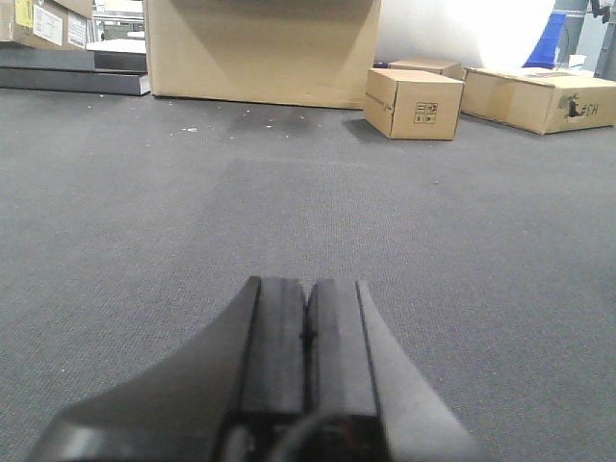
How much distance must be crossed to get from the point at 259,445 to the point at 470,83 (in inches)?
40.25

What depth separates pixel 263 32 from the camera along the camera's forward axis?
2.990 ft

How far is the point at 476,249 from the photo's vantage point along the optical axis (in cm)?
44.2

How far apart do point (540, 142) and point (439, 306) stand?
0.572m

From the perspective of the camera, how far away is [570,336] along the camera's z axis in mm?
331

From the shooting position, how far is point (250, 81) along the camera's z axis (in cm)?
94.2

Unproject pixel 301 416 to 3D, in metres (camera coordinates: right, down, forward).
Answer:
(0.001, 0.030, 0.069)

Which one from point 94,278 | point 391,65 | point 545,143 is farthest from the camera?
point 391,65

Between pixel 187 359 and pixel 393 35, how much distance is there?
1.129 metres

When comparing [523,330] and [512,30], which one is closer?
[523,330]

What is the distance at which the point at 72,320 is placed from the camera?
319mm

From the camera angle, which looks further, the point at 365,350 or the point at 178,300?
the point at 178,300

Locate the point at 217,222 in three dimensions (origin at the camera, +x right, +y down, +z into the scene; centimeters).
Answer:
(-7.8, 1.3, 46.6)

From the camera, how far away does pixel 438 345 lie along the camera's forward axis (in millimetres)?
315

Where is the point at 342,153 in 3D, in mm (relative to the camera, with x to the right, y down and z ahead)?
(66, -83, 699)

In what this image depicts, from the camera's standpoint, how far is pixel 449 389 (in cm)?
28.0

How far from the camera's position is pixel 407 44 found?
3.582ft

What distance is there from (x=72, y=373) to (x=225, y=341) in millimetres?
232

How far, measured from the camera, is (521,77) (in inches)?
35.01

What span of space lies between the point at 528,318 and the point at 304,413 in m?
0.328

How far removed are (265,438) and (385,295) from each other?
315 millimetres

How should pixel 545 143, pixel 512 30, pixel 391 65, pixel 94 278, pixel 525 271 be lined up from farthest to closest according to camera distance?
pixel 512 30
pixel 391 65
pixel 545 143
pixel 525 271
pixel 94 278

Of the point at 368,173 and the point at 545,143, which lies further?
the point at 545,143
